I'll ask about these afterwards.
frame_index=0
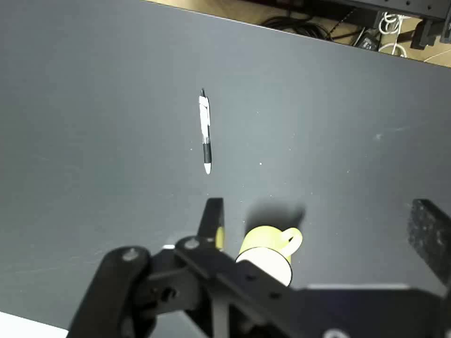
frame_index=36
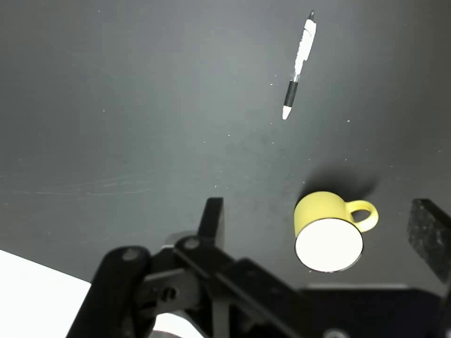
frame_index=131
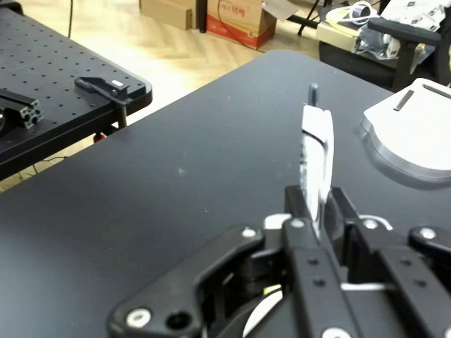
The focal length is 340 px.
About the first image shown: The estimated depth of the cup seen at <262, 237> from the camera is 57.7cm.
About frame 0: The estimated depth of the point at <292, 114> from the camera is 54.1cm.
